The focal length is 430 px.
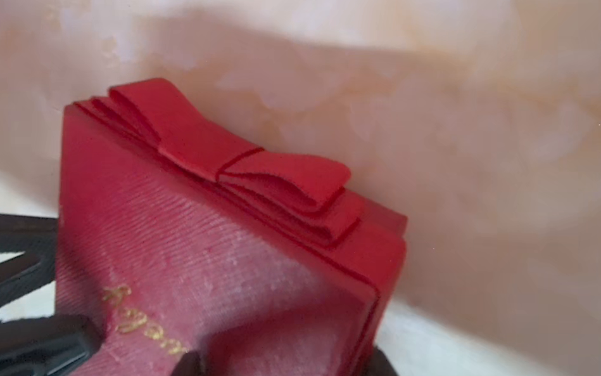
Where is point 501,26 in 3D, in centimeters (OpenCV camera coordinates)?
(4.2, -3.2, 8.9)

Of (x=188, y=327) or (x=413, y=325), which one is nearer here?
(x=188, y=327)

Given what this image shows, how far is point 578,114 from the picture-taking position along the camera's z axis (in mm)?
89

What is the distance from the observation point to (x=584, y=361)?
0.104 m

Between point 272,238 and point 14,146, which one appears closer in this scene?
point 272,238

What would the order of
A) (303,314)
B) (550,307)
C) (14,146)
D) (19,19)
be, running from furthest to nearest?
(14,146)
(19,19)
(550,307)
(303,314)

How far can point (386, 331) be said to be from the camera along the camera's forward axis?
12.1cm

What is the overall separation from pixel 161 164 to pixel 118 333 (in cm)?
4.5

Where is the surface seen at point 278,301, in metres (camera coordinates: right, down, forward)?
(-0.004, 0.019, 0.083)

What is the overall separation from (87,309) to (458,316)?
9.4 cm

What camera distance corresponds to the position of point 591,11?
0.270ft

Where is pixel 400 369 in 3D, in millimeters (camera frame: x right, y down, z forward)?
(26, 45, 123)

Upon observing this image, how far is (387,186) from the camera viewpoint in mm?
109

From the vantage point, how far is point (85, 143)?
0.095 meters

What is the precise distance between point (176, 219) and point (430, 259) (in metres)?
0.063

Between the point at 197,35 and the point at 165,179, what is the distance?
0.157 feet

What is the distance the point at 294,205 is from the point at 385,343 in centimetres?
5.8

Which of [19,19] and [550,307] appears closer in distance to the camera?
[550,307]

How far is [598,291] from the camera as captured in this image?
0.098m

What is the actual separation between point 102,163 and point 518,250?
9.6 cm

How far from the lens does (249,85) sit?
11.5cm

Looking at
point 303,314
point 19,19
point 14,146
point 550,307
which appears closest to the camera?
point 303,314

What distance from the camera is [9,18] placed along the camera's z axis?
5.70 inches
